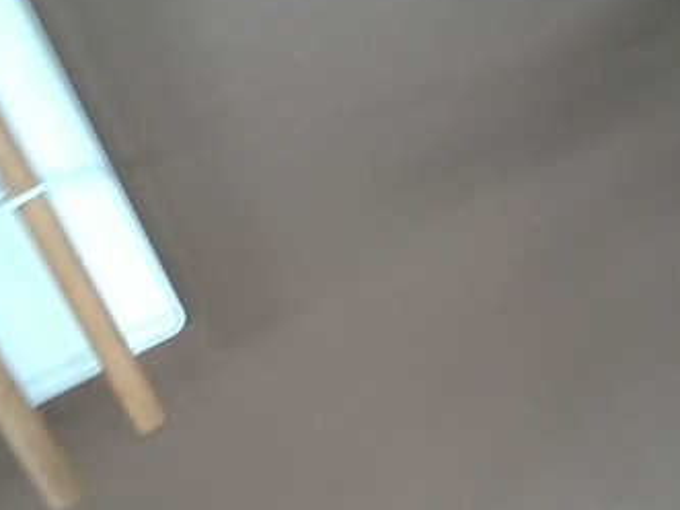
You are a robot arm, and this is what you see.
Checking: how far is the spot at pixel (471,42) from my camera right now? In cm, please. 48cm
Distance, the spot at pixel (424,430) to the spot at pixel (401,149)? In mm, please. 191mm
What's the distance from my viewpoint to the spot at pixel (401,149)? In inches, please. 19in
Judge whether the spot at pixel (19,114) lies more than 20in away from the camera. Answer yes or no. no
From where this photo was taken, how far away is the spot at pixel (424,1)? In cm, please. 46cm
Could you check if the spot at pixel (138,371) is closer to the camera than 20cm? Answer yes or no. no
